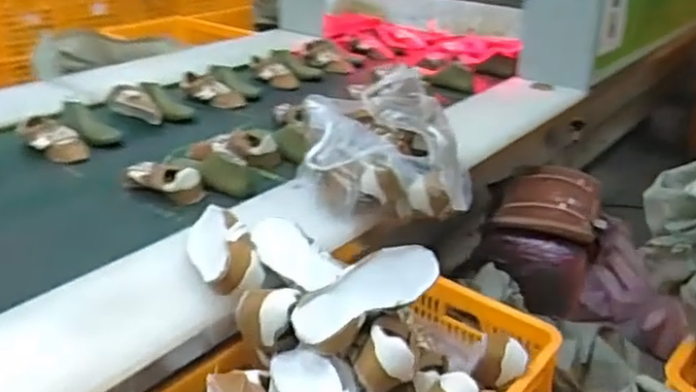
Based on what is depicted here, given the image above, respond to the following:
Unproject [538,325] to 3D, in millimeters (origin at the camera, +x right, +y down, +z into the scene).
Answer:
(322, 219, 1136)

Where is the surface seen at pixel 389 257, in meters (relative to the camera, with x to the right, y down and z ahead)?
(0.062, 0.090, 1.006)

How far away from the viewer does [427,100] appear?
4.532 feet

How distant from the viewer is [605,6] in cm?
199.3

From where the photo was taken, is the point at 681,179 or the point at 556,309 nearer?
the point at 681,179

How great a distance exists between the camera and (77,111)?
5.952 ft

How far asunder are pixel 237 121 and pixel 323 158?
0.715 m

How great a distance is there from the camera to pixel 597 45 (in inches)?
80.02

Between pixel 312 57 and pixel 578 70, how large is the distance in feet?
3.069

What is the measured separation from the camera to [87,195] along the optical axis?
1.617m

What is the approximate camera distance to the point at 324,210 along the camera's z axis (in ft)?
4.267

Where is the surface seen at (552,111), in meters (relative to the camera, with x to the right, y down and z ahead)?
(0.611, -0.252, 1.973)

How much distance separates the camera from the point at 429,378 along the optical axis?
98.1cm

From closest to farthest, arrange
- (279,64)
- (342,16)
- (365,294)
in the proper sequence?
(365,294), (279,64), (342,16)

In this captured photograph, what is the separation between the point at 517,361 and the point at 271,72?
4.835 feet

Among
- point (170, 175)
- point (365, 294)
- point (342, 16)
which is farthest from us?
point (342, 16)

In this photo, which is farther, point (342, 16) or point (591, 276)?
point (342, 16)

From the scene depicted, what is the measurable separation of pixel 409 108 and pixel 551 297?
0.610 metres

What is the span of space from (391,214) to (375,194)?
8.6 cm

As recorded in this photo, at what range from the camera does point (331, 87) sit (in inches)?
90.46

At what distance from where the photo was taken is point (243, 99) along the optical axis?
6.790 ft

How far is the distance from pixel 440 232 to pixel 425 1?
833mm

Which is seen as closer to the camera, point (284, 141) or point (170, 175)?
point (170, 175)
